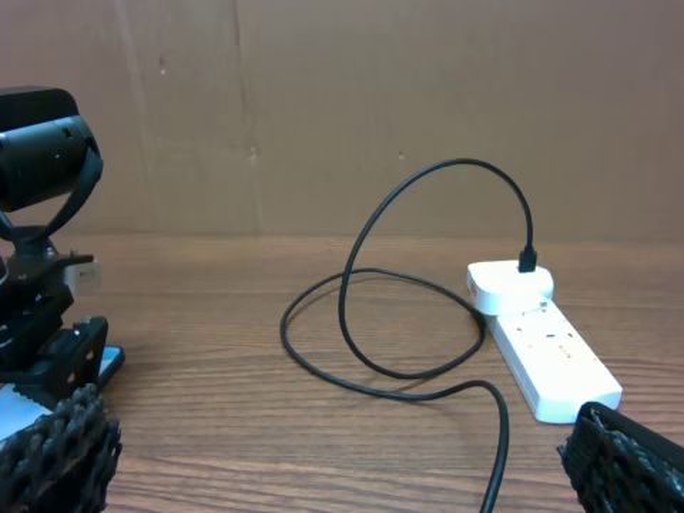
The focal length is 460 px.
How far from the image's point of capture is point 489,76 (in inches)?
21.06

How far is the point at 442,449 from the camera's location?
31.0cm

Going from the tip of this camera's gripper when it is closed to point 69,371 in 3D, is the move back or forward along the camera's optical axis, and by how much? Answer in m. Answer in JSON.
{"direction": "forward", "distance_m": 0.196}

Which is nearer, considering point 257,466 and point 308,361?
point 257,466

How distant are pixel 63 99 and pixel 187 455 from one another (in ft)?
0.792

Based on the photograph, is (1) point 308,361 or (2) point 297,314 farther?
(2) point 297,314

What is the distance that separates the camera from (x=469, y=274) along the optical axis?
0.430 m

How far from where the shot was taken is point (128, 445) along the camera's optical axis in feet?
1.056

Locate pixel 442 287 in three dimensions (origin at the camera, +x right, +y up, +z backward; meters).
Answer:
(0.110, -0.034, -0.504)

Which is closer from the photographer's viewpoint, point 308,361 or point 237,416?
point 237,416

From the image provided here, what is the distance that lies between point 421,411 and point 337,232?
0.339 meters

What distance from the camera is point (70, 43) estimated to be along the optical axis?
1.852ft

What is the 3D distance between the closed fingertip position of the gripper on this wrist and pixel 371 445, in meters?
0.241

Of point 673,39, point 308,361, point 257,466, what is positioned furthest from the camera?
point 673,39

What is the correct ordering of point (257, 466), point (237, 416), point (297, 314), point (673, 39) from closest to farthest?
point (257, 466) → point (237, 416) → point (297, 314) → point (673, 39)

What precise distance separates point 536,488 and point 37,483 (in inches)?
11.41

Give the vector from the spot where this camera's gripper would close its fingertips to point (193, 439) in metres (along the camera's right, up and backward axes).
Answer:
(-0.106, -0.094, -0.230)

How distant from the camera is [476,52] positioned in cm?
52.5

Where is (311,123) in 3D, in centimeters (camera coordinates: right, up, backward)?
(-3.8, 16.7, -57.9)

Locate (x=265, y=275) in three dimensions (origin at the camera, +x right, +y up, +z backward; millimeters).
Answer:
(-88, -22, -541)

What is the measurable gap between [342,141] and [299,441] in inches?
14.99

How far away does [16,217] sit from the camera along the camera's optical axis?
0.646 m

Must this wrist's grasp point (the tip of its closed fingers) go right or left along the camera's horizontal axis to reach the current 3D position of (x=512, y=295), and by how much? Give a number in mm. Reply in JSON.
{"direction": "right", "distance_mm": 146}

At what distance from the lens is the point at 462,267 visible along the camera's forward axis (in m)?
0.546

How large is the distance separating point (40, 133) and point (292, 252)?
13.98 inches

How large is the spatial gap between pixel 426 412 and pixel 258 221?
0.388 metres

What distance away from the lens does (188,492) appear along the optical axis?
0.288m
